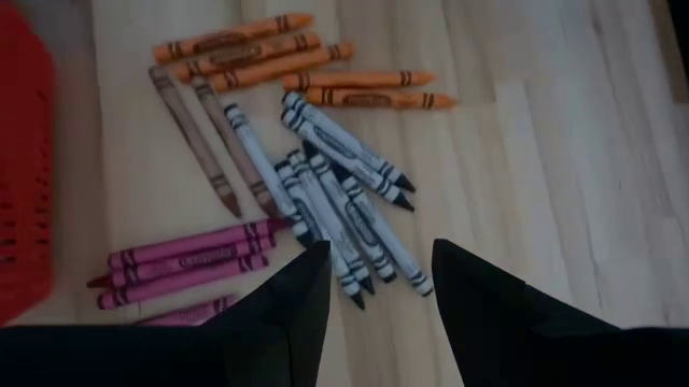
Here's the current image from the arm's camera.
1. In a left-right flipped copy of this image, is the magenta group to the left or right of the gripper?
right
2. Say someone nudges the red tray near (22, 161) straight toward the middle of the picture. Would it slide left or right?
right
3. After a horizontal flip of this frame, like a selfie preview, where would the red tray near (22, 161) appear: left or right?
right
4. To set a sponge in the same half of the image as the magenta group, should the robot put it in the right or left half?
left
